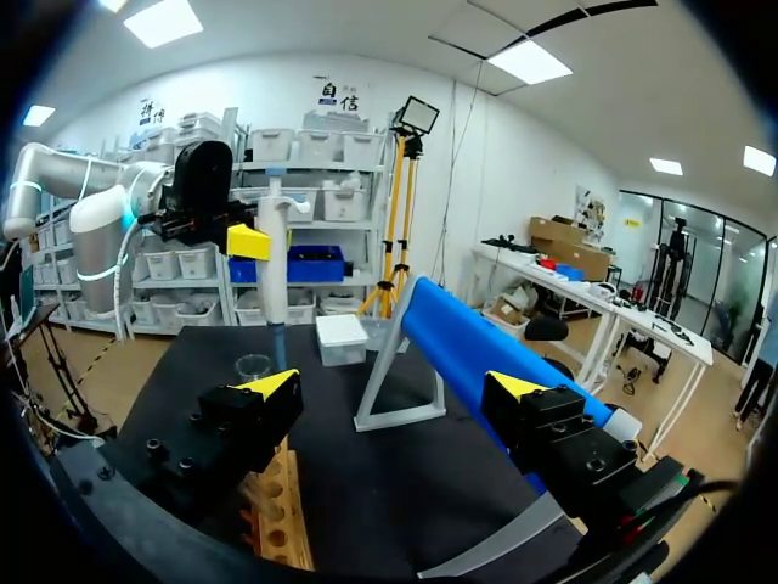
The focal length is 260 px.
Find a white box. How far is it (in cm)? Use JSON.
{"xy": [342, 335], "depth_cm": 55.7}
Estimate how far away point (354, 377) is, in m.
0.514
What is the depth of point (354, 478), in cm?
28.5
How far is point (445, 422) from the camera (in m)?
0.406
